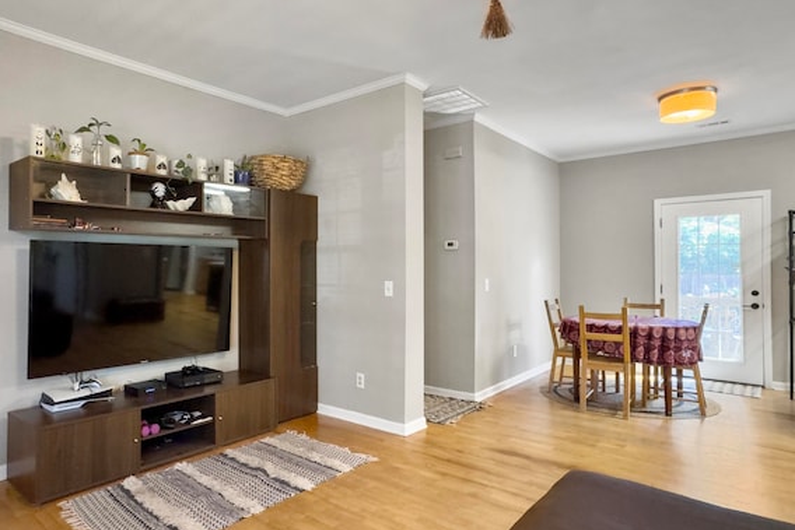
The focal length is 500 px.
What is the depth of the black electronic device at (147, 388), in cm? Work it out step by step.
Endpoints: (123, 392), (165, 384)
Real size: about 28.3 cm
Apparent size = sqrt((165 - 123)^2 + (392 - 384)^2) = 43 px
Depth = focal length * real size / apparent size = 500 * 28.3 / 43 = 329.1 cm
